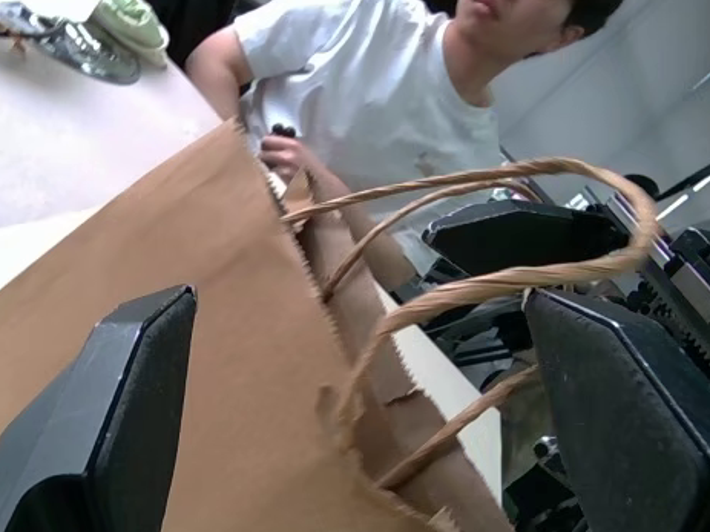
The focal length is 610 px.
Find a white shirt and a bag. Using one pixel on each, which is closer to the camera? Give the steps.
White shirt: pixel (342, 51), depth ~ 89.2 cm
Bag: pixel (281, 526), depth ~ 12.4 cm
Depths: 12.4 < 89.2
Closer to the camera: bag
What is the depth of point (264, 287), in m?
0.16
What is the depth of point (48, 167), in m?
0.38
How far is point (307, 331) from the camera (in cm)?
14.4
